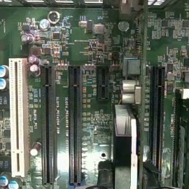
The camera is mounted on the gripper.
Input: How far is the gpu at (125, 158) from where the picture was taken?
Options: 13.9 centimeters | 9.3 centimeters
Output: 13.9 centimeters
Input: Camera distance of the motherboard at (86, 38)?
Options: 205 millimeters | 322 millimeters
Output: 205 millimeters
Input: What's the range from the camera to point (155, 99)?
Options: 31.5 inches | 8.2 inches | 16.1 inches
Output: 8.2 inches
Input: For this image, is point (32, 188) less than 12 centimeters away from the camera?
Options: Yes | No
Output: No
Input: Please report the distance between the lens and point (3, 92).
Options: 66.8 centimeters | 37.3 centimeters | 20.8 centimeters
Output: 20.8 centimeters
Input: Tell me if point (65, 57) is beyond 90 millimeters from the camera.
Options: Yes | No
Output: Yes
